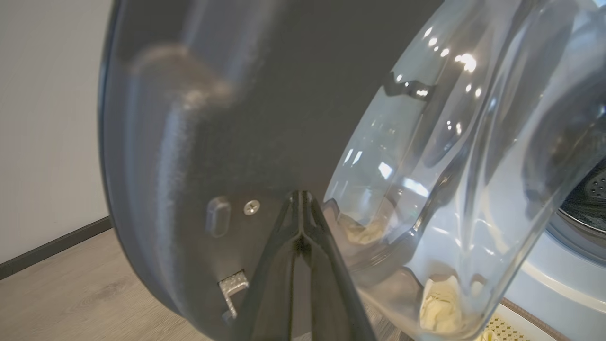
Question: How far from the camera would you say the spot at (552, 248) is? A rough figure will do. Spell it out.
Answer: Fourteen inches.

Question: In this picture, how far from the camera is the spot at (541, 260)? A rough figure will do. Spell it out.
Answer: Fifteen inches.

